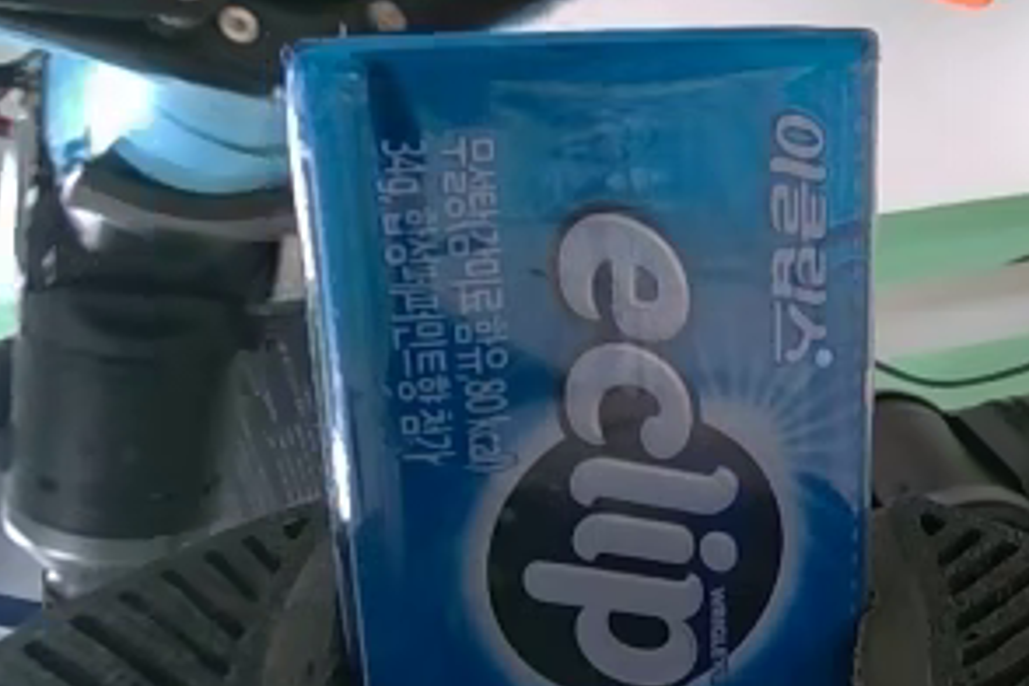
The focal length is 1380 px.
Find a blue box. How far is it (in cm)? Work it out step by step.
Location: (593, 243)
Edge pixels: (347, 552), (862, 545)
Size in pixels = sqrt((862 - 347)^2 + (552 - 545)^2) = 515 px
Physical size: about 3.6 cm
Depth = focal length * physical size / size in pixels = 1380 * 3.6 / 515 = 9.6 cm
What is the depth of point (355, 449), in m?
0.091
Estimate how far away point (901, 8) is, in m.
0.734
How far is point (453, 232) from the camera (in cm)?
8.9
